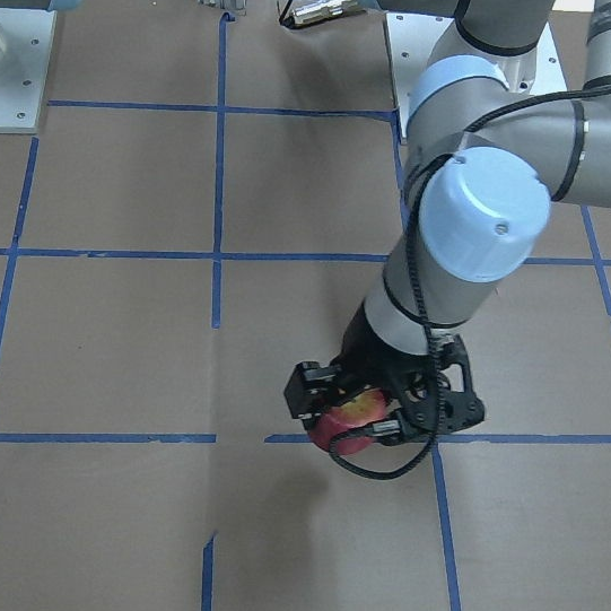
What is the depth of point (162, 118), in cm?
108.4
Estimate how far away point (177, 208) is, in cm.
100.0
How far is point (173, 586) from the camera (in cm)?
77.4
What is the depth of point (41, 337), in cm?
90.5
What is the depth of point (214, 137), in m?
1.064
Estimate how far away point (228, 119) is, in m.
1.085
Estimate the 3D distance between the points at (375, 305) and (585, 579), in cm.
42.2
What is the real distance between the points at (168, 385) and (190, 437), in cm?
6.6
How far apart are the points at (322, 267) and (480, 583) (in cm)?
40.6
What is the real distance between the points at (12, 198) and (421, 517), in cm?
63.1
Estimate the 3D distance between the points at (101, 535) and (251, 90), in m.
0.642
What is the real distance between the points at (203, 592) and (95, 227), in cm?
46.6
